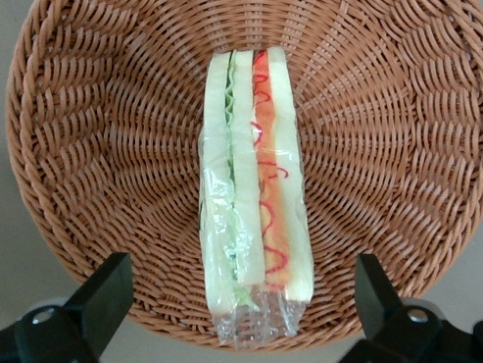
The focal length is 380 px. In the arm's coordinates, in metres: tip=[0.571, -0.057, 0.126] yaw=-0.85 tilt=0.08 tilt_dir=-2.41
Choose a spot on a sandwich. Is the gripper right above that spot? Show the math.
Sandwich: at (251, 196)
Spot straight below the gripper: (247, 254)
Offset right in the image ≈ 0.001 m
Offset up in the image ≈ 0.018 m
Image right, in the arm's axes = (cos(yaw), sin(yaw)) = (cos(-0.85), sin(-0.85)) = (0.660, -0.751)
Image up, in the arm's axes = (-sin(yaw), cos(yaw)) = (0.751, 0.660)
Move = offset right × image right + offset up × image up = 0.001 × (0.660, -0.751) + 0.018 × (0.751, 0.660) = (0.014, 0.011) m
Target = tip + move = (0.571, -0.057) + (0.014, 0.011) = (0.585, -0.046) m
Distance to move = √(0.014² + 0.011²) = 0.018 m
Lined up (within 0.02 m)? 0.018 < 0.02, so yes
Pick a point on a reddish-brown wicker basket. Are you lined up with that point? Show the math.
Reddish-brown wicker basket: at (400, 84)
Spot straight below the gripper: (247, 254)
Offset right in the image ≈ 0.099 m
Offset up in the image ≈ 0.062 m
Image right, in the arm's axes = (cos(yaw), sin(yaw)) = (cos(-0.85), sin(-0.85)) = (0.660, -0.751)
Image up, in the arm's axes = (-sin(yaw), cos(yaw)) = (0.751, 0.660)
Move = offset right × image right + offset up × image up = 0.099 × (0.660, -0.751) + 0.062 × (0.751, 0.660) = (0.112, -0.033) m
Target = tip + move = (0.571, -0.057) + (0.112, -0.033) = (0.683, -0.090) m
Distance to move = √(0.112² + (-0.033)²) = 0.117 m
Lined up (within 0.02 m)? 0.117 ≥ 0.02, so no
